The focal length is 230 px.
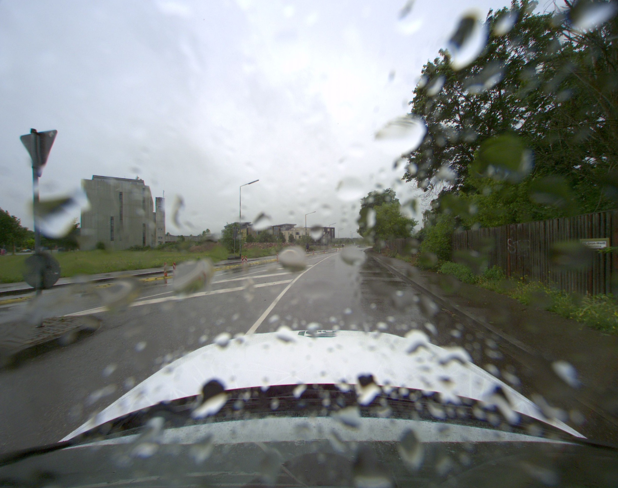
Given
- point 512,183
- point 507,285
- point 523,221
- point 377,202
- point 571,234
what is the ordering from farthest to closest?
1. point 377,202
2. point 512,183
3. point 523,221
4. point 507,285
5. point 571,234

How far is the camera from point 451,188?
27.1m

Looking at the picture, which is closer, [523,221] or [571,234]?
[571,234]

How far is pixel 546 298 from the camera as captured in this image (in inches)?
200

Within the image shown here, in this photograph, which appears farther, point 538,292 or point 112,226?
point 112,226

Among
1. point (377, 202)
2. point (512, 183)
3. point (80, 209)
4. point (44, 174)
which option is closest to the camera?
point (44, 174)

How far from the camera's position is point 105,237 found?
7938 centimetres

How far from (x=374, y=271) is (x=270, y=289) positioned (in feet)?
23.8

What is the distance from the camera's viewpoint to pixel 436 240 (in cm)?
1193

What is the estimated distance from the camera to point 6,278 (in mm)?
10497

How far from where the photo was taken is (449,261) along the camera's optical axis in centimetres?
1051

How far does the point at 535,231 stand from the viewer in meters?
6.28

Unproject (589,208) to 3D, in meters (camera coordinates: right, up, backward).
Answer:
(6.41, 0.80, -5.17)

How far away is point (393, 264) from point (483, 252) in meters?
6.80

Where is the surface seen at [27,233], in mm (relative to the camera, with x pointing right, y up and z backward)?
(-68010, 2529, -58258)

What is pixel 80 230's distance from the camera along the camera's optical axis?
76.2 metres

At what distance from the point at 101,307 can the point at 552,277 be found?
10.9m

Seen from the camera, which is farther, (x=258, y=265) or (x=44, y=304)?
(x=258, y=265)

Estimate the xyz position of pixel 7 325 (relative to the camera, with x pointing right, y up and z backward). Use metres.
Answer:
(-5.07, -1.35, -4.07)

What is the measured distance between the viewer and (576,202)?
5.74 meters

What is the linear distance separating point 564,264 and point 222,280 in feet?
35.0

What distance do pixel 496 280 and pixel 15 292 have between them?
16737 millimetres

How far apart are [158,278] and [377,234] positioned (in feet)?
106
